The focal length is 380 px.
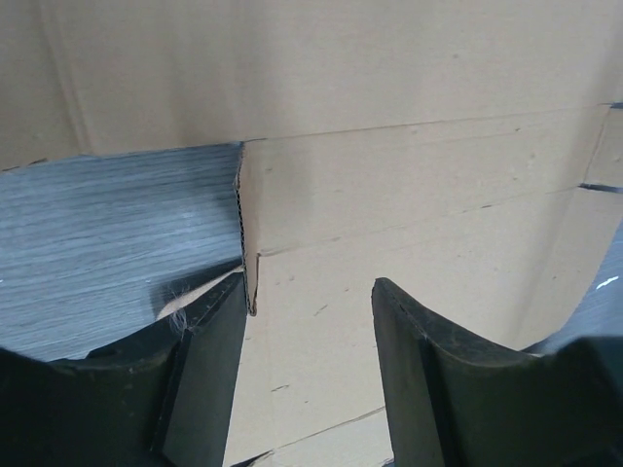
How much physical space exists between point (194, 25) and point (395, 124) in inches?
4.18

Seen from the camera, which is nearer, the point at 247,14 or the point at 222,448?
the point at 222,448

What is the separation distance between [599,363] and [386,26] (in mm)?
174

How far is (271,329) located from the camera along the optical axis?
231 mm

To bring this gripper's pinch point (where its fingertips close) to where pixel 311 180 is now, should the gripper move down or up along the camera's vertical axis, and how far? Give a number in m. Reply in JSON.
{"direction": "up", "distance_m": 0.045}

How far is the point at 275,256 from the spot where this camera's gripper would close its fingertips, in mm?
60

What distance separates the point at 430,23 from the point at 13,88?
6.90 inches

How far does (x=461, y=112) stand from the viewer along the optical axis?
8.32 inches

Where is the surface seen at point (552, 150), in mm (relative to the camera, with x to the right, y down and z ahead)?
(163, -58, 256)

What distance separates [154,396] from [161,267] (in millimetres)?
130

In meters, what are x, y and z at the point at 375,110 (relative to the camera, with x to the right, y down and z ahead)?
(0.031, -0.062, 0.190)

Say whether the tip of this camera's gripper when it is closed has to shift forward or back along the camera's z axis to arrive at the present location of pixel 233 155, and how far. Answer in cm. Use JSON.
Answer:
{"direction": "forward", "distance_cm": 2.3}

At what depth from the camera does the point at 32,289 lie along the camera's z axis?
166 mm

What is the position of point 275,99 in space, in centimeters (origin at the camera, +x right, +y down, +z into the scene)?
(-1.6, -6.0, 16.8)

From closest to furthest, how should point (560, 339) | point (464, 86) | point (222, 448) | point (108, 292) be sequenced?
point (222, 448), point (108, 292), point (464, 86), point (560, 339)

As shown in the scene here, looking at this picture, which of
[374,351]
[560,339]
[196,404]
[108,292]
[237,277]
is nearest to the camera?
[196,404]

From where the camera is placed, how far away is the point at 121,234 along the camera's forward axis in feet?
0.559

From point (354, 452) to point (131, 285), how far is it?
0.887 ft

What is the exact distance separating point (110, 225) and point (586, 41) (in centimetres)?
28.0

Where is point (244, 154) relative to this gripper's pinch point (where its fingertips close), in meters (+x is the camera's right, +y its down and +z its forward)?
(-0.028, -0.053, 0.022)

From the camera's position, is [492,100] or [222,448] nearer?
[222,448]

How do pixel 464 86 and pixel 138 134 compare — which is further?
pixel 464 86

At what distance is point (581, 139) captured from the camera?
0.263 m

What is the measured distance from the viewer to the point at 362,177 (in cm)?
20.5

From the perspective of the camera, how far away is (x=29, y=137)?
140 mm

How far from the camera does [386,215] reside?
22.4cm

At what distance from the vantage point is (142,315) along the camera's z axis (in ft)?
0.636
